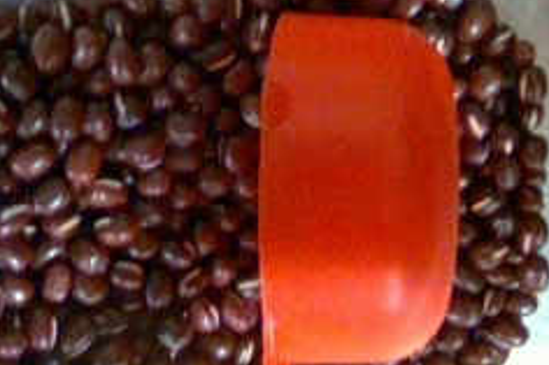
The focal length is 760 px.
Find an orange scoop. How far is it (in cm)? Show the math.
Pixel: (359, 159)
Opposite edges: (264, 285), (450, 285)
Size in pixels = 450 - 264 = 186 px
Physical size ≈ 2.8 cm
Depth = focal length · physical size / size in pixels = 760 · 2.8 / 186 = 11.4 cm
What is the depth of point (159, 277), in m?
0.129
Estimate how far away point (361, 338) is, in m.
0.110
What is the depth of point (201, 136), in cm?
12.7
